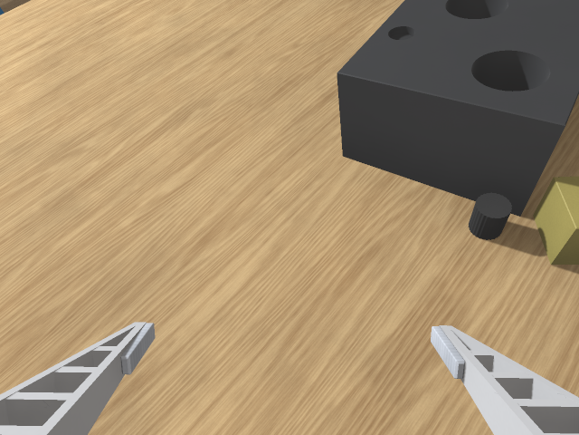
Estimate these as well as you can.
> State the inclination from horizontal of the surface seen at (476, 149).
90 degrees.
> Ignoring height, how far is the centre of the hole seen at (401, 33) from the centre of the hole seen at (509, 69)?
65 mm.
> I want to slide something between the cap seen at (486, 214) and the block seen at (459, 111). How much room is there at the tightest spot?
7 mm.
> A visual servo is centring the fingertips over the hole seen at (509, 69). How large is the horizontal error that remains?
167 mm.
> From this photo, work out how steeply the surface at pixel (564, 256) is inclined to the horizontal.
90 degrees.
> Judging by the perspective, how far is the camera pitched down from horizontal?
51 degrees.
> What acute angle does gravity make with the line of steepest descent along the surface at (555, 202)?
0 degrees.
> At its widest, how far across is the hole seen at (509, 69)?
34 mm.
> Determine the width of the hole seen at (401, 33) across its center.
15 mm.
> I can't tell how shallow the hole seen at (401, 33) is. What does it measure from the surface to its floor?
5 mm.
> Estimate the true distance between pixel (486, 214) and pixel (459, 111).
52 mm.
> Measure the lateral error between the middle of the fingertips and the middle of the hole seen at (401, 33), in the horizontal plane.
190 mm.
